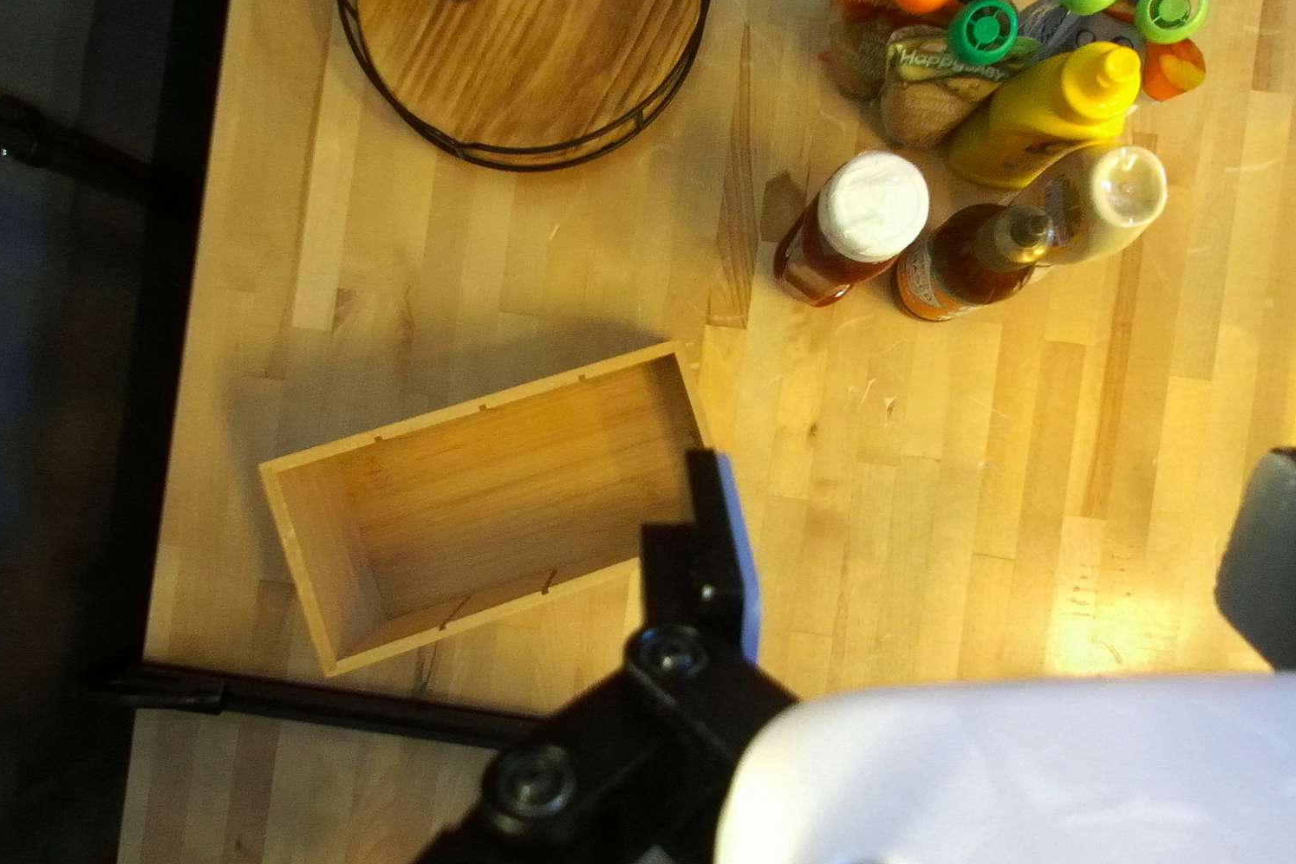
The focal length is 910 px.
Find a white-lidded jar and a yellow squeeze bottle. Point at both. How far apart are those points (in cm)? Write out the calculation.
White-lidded jar: pixel (861, 222), depth ≈ 46.5 cm
Yellow squeeze bottle: pixel (1058, 108), depth ≈ 48.7 cm
Difference across the image ≈ 12.9 cm
Depth difference = 48.7 − 46.5 = 2.2 cm
Straight-line distance = √(difference across the image² + depth difference²) = √(12.9² + 2.2²) = 13.1 cm
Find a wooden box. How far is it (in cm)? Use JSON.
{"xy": [456, 514], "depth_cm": 61.4}
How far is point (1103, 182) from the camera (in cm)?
47.3
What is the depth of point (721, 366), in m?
0.616
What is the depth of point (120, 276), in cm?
78.9
